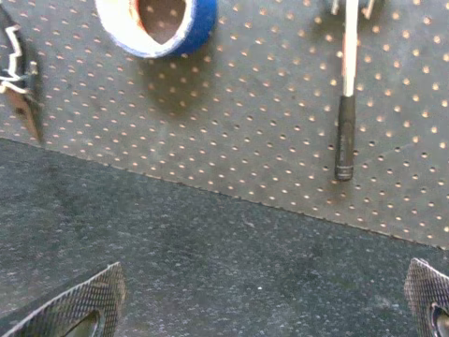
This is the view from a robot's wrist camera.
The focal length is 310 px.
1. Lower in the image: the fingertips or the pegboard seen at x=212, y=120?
the fingertips
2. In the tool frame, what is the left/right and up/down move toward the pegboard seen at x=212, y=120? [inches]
left: 2.5 inches, then down: 1.5 inches
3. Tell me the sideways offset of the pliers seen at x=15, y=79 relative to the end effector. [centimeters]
left: 29.7 centimeters
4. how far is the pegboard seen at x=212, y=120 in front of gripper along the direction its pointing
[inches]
10.0 inches
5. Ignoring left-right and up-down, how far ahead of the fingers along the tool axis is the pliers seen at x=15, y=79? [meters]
0.283 meters
